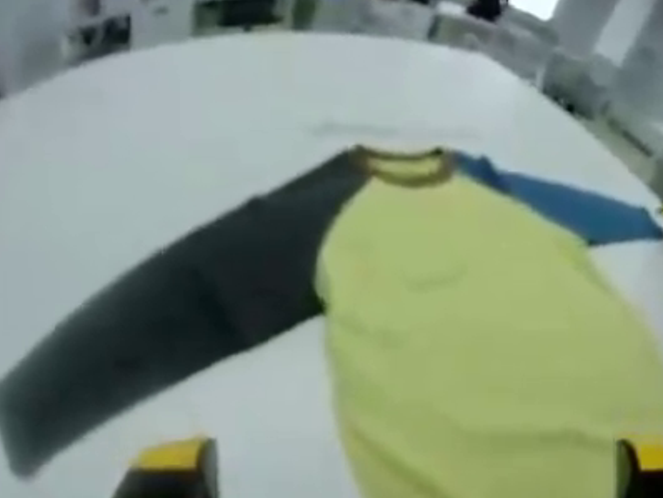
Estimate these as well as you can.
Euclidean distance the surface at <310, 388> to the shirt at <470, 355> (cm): 13
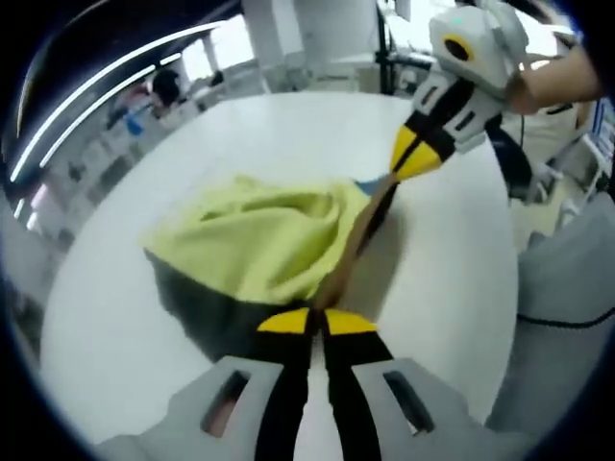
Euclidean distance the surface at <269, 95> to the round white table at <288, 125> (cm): 44
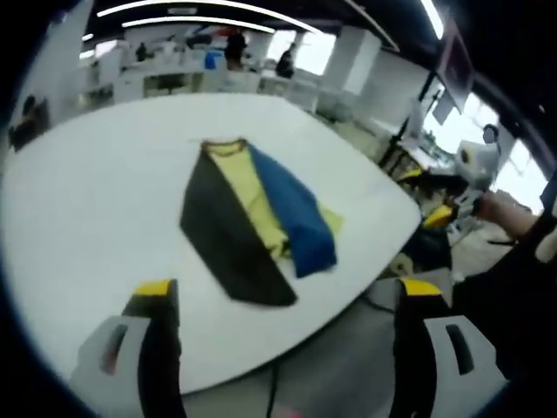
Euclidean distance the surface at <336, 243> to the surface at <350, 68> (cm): 435
